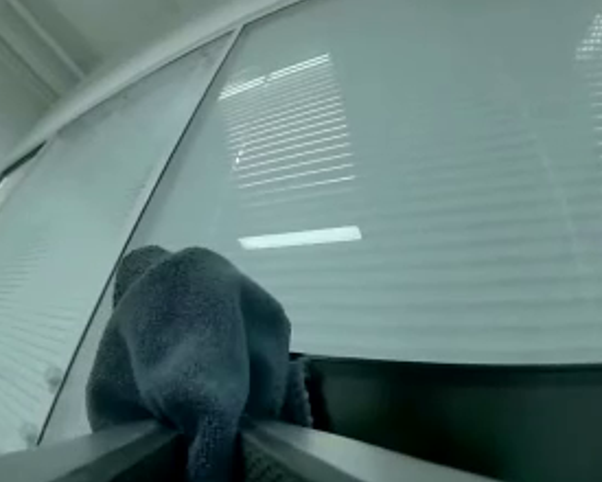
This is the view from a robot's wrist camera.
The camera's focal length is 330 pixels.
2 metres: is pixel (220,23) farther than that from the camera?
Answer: no
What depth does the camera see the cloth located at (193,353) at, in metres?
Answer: roughly 0.091 metres
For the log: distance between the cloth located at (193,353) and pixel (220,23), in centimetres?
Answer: roughly 146.3 centimetres
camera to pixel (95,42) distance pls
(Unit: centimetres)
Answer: roughly 229.4 centimetres
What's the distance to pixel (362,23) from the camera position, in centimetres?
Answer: roughly 75.2 centimetres
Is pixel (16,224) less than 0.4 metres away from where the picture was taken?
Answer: no
